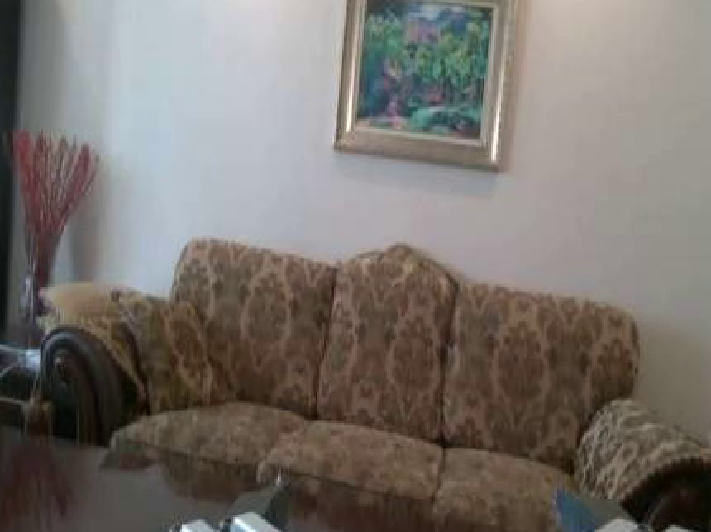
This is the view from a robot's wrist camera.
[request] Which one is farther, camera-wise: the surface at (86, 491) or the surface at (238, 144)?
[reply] the surface at (238, 144)
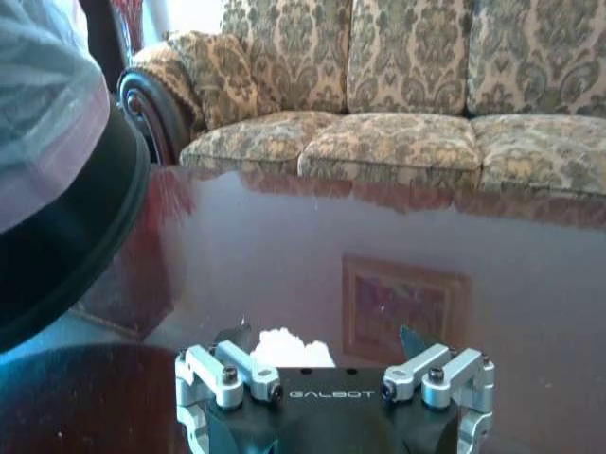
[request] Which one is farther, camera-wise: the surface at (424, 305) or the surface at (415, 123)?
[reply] the surface at (415, 123)
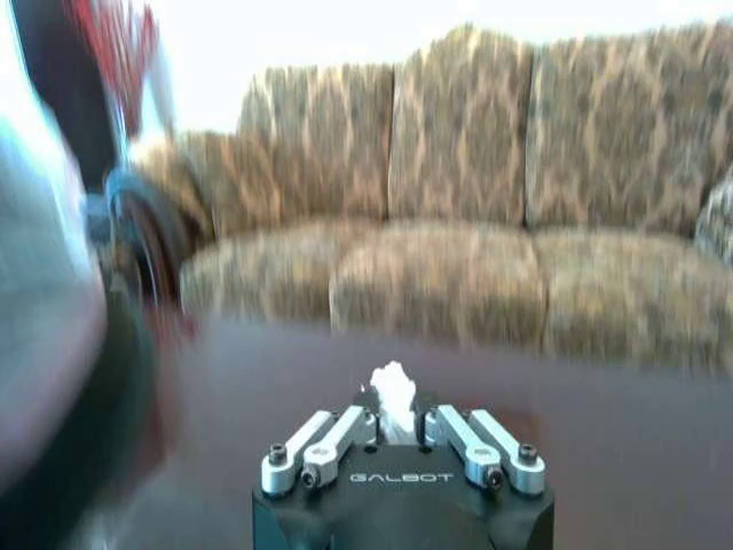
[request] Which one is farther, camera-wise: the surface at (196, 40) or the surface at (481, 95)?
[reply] the surface at (196, 40)
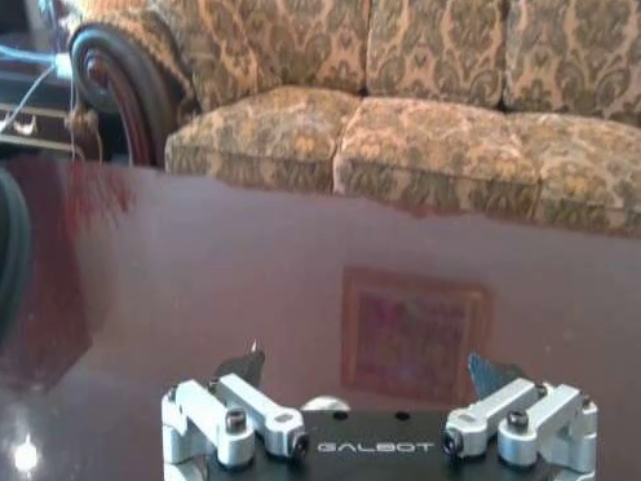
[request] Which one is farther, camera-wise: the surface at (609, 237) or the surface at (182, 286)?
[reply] the surface at (609, 237)
